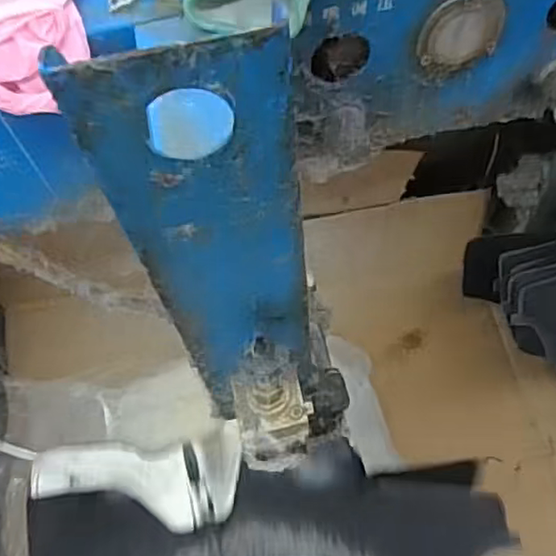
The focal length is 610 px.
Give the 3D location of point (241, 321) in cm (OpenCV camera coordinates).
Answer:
(-1.6, 2.0, 26.9)

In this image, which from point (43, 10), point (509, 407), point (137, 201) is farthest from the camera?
point (509, 407)

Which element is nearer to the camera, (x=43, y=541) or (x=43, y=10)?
(x=43, y=10)

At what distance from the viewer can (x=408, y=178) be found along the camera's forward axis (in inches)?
24.98

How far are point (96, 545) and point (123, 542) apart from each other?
0.063 ft

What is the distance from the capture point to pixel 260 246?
0.220m

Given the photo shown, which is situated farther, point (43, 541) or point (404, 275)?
point (404, 275)

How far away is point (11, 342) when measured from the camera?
28.88 inches

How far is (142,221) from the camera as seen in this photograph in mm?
195

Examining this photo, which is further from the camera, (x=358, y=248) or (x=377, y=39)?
(x=358, y=248)

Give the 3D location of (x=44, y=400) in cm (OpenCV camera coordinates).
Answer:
(-27.0, 14.4, 70.2)

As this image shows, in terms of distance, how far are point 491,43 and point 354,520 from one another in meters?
0.332

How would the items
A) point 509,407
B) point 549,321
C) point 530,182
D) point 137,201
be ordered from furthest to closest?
point 509,407 → point 530,182 → point 549,321 → point 137,201

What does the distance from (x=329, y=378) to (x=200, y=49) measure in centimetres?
23.7

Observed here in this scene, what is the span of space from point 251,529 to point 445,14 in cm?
36.7

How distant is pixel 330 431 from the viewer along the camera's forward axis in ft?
1.220

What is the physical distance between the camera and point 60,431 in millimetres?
693

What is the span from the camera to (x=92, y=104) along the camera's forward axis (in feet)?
0.500

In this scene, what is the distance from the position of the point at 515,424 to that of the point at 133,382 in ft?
1.434

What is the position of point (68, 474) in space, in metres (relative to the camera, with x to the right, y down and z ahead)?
(-0.156, 0.146, 0.446)

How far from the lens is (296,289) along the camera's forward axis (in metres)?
0.256

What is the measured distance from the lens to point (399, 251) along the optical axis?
0.732 meters
